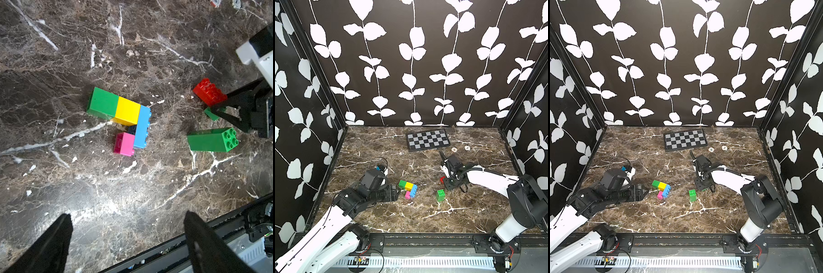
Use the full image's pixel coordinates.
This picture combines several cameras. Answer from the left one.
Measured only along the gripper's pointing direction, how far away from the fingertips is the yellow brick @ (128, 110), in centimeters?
Around 16.2 centimeters.

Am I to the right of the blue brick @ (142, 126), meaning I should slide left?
Nope.

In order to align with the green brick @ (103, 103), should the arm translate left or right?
Left.

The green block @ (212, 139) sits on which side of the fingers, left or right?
Right.

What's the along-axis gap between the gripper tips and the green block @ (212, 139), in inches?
Around 6.8 inches.

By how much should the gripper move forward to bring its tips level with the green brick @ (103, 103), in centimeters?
Around 15.3 centimeters.

